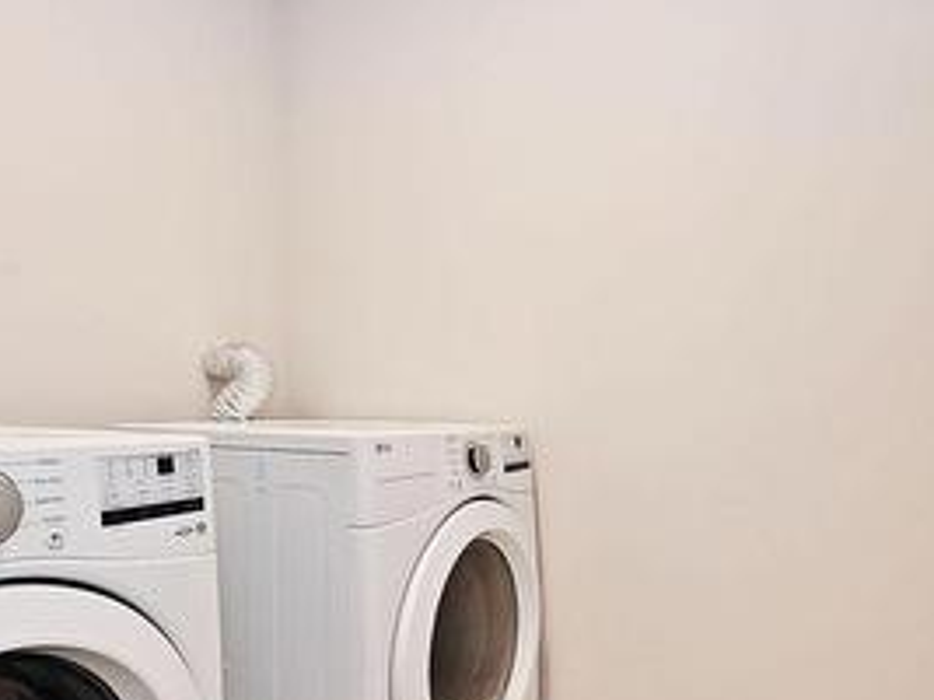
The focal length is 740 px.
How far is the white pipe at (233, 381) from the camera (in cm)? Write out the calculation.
Opposite edges: (238, 341), (238, 422)
True span ≈ 18.2 cm
Span in pixels = 422 − 341 = 81 px
Distance from the camera = focal length × true span / span in pixels = 740 × 18.2 / 81 = 166.3 cm
